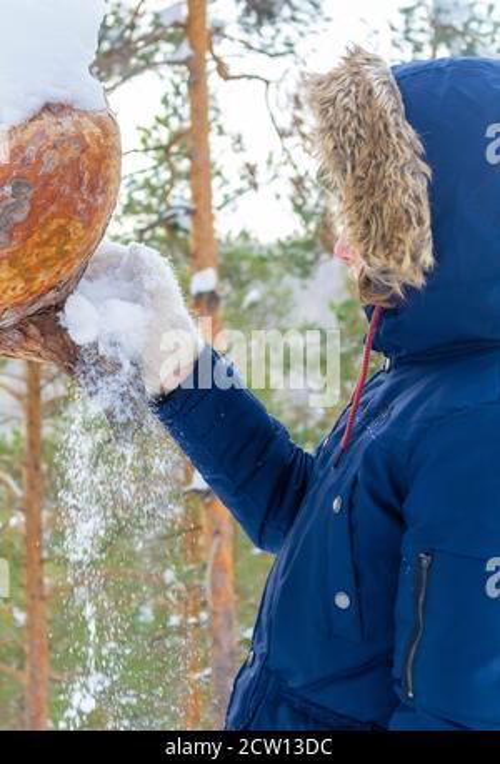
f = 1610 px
distance from the jacket sleeve near (239,449) to the white glove near (135,314): 0.22 m
real length of the curly fur hood lining: 0.27 m
the curly fur hood lining grasp width: 0.11 m
the red drawstring cord overall length: 0.20 m
